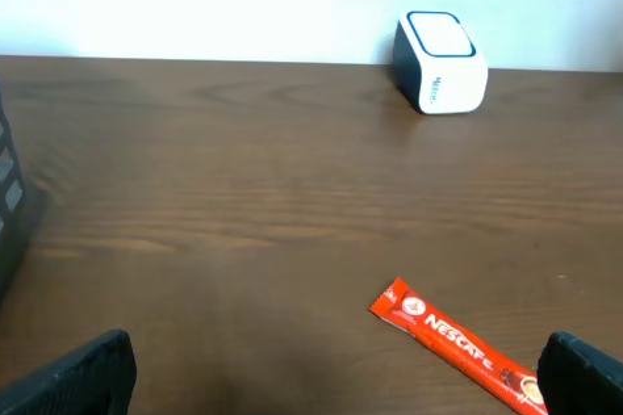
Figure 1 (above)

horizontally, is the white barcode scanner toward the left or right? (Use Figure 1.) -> right
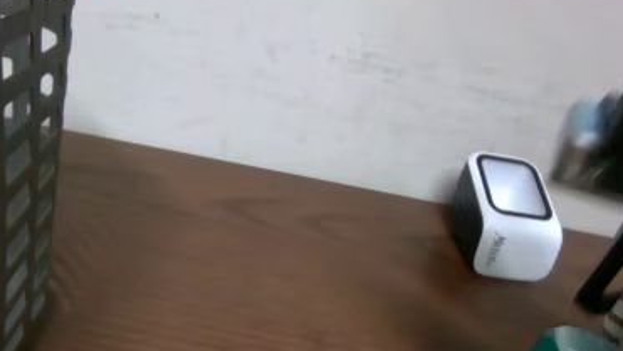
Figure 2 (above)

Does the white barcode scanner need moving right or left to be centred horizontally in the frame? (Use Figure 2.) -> left
